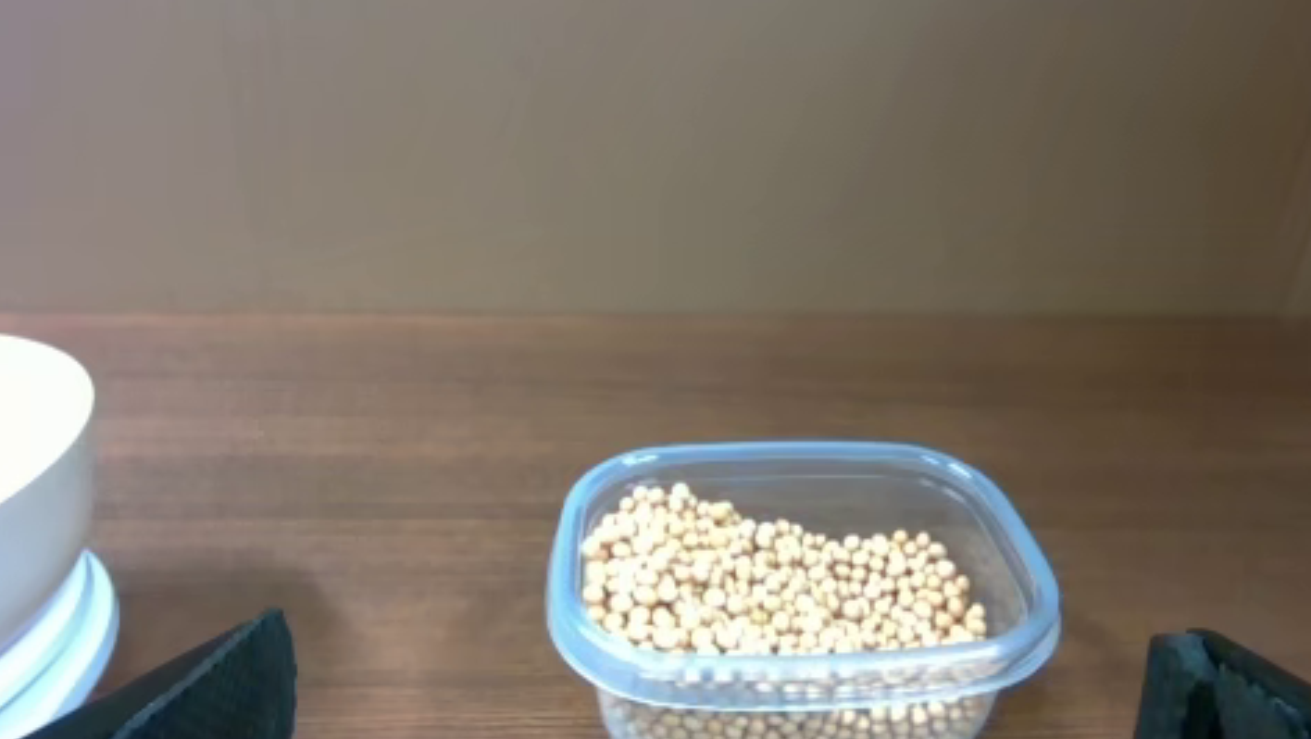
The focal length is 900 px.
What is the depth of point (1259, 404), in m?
0.564
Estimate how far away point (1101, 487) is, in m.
0.470
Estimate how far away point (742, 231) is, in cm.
62.1
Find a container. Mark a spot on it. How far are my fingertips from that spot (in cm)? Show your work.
Where the fingertips would meet: pixel (730, 671), depth ≈ 9.5 cm
Container: pixel (731, 720), depth ≈ 26.3 cm
Ahead = object depth - fingertip depth = 26.3 - 9.5 = 16.8 cm
Right of the fingertips ≈ 0.0 cm
Down from the fingertips ≈ 7.6 cm
Distance = sqrt(ahead^2 + right^2 + down^2) = sqrt(16.8^2 + 0.0^2 + 7.6^2) = 18.4 cm
